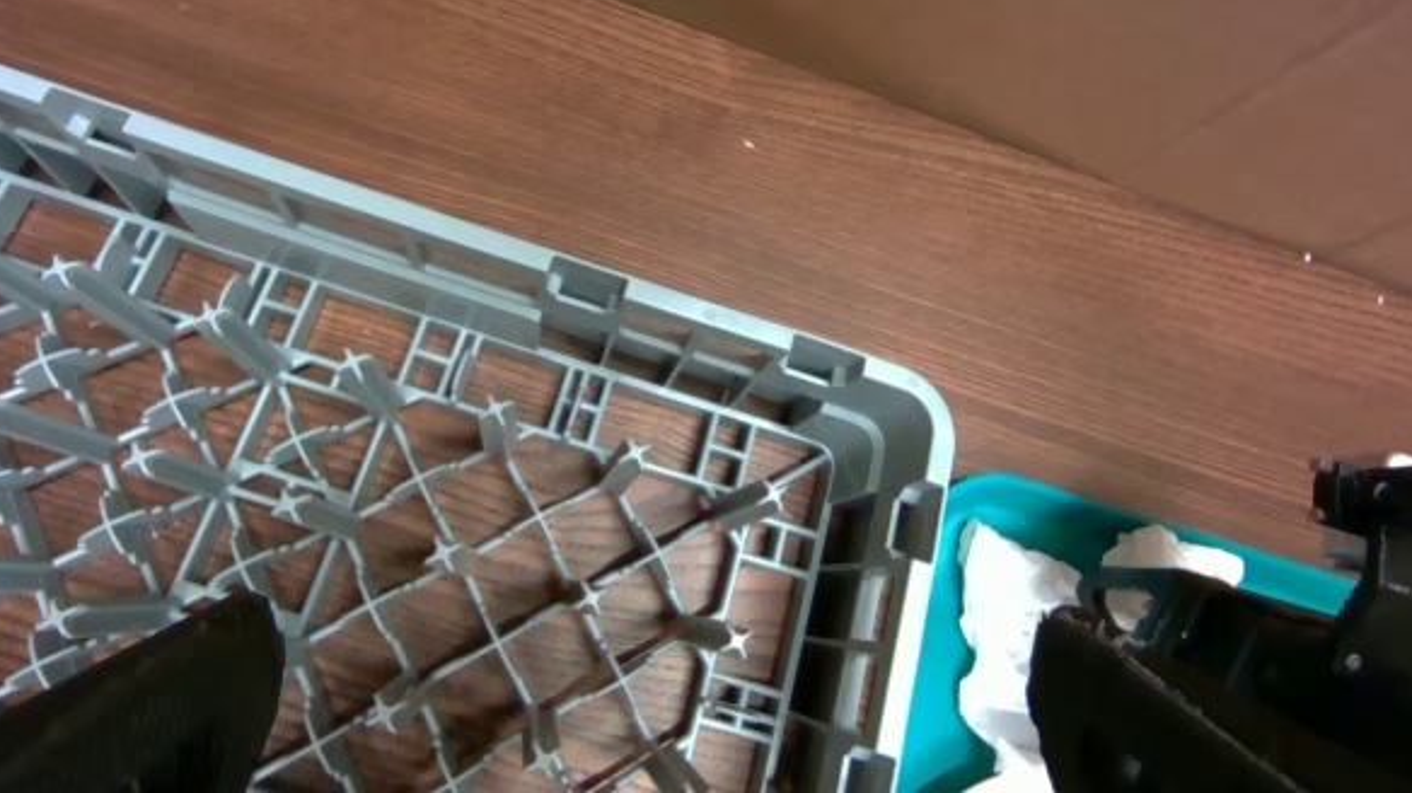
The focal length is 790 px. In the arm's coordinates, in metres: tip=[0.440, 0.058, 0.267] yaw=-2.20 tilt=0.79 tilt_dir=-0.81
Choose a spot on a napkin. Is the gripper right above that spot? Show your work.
Napkin: at (1007, 622)
Spot straight below the gripper: (549, 622)
Offset right in the picture ≈ 0.212 m
Offset up in the picture ≈ 0.001 m
Picture right, in the arm's axes = (cos(yaw), sin(yaw)) = (cos(-2.20), sin(-2.20)) = (-0.589, -0.808)
Picture up, in the arm's axes = (-sin(yaw), cos(yaw)) = (0.808, -0.589)
Move = offset right × picture right + offset up × picture up = 0.212 × (-0.589, -0.808) + 0.001 × (0.808, -0.589) = (-0.124, -0.172) m
Goal = tip + move = (0.440, 0.058) + (-0.124, -0.172) = (0.316, -0.114) m
Length of the move = √((-0.124)² + (-0.172)²) = 0.212 m
Lined up (within 0.02 m)? 0.212 ≥ 0.02, so no
